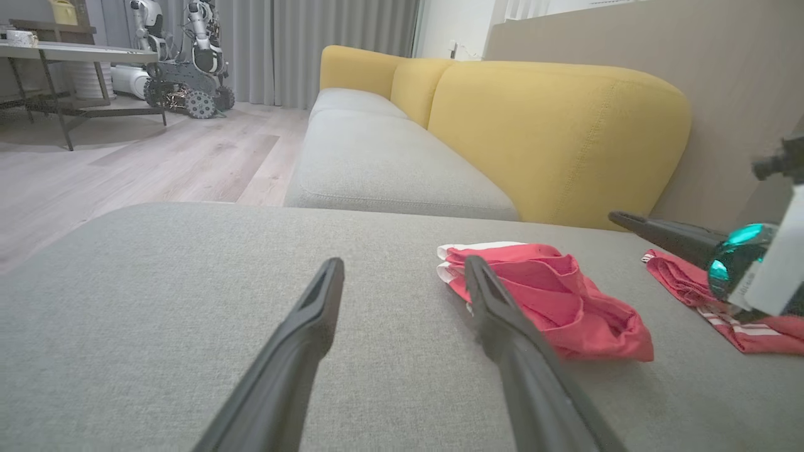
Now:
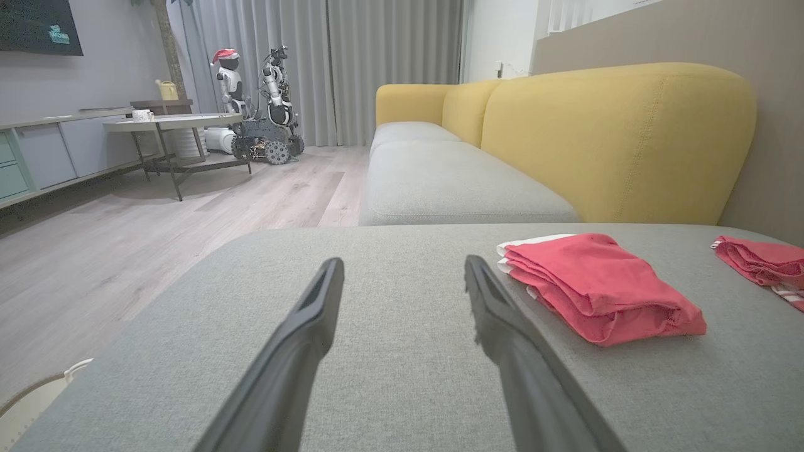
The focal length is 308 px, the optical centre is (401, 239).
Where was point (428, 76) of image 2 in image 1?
[380, 43]
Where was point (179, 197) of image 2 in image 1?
[70, 146]
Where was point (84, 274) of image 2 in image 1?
out of view
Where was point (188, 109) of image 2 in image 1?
[90, 39]
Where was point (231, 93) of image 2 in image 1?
[148, 27]
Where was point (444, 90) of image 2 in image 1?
[395, 61]
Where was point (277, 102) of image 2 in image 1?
[204, 45]
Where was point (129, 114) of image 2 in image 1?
[3, 34]
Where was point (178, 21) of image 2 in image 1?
out of view
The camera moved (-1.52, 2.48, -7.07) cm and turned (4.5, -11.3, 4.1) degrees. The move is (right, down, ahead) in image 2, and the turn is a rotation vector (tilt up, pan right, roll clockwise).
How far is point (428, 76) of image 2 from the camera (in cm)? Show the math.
Same point in image 1: (380, 43)
Lens distortion: small
Without the rotation = (380, 43) rotated by (-4.5, 11.3, -4.1) degrees = (428, 75)
Disparity in y = 75 - 76 = -1 px, too small to triangulate
Depth by eye ~ 349.0 cm
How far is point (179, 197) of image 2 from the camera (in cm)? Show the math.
Same point in image 1: (70, 146)
Lens distortion: too large to triangulate
Depth by eye ~ 182.7 cm
